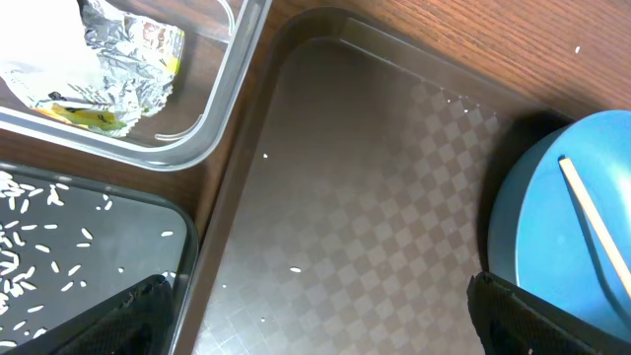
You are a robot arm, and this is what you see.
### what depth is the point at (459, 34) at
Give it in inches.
roughly 10.0 in

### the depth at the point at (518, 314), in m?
roughly 0.069 m

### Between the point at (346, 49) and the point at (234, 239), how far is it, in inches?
roughly 5.8 in

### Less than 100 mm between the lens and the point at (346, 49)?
no

